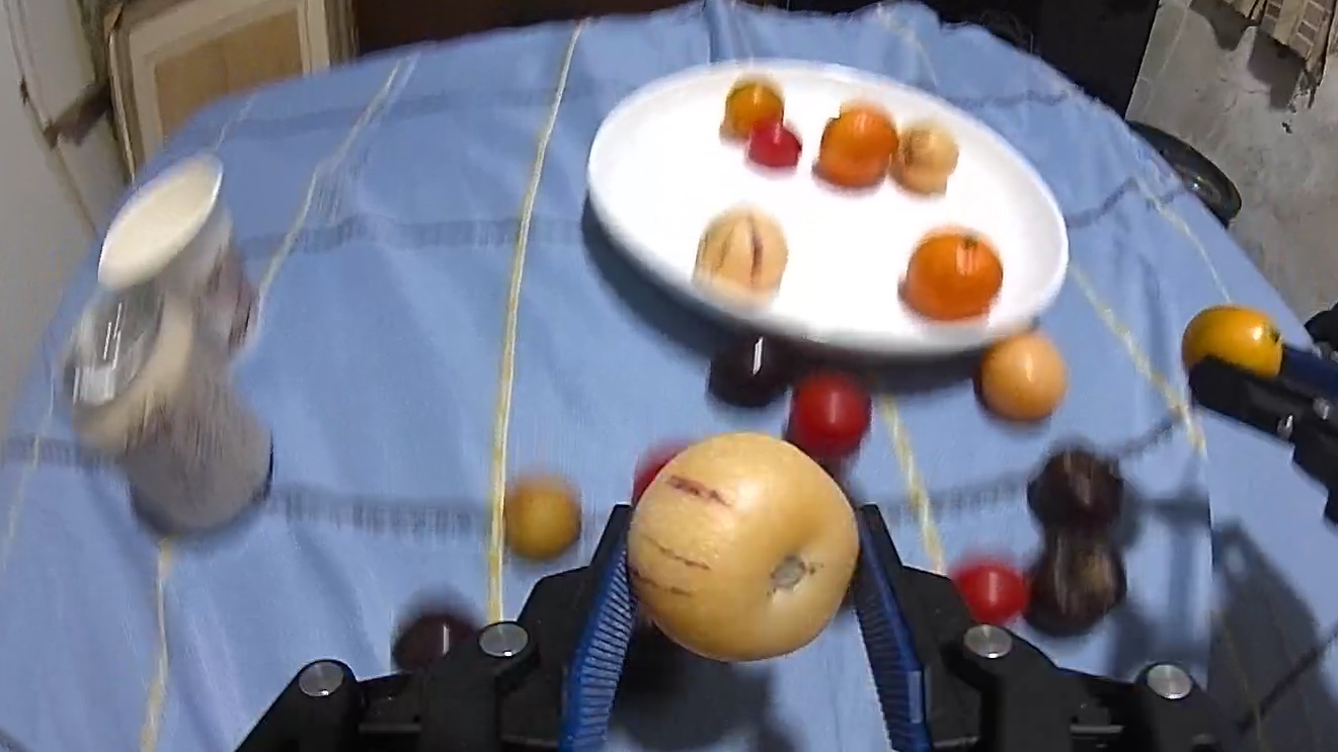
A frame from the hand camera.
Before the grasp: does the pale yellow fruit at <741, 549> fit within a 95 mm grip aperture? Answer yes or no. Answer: Yes.
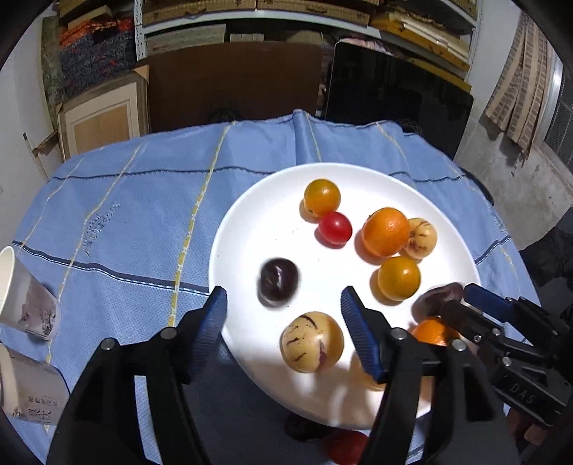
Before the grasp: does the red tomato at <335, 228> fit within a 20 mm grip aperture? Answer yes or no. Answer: No.
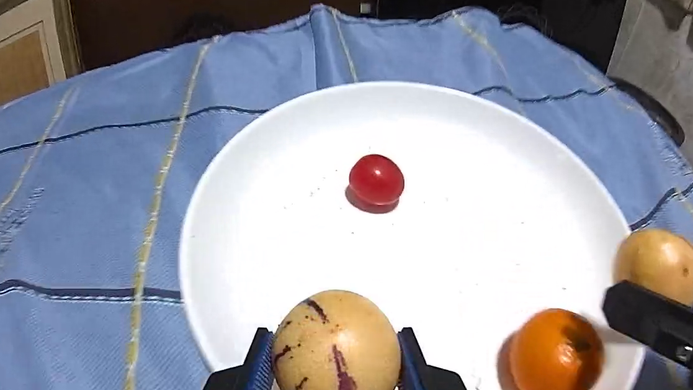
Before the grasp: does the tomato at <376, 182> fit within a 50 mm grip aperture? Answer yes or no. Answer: Yes.
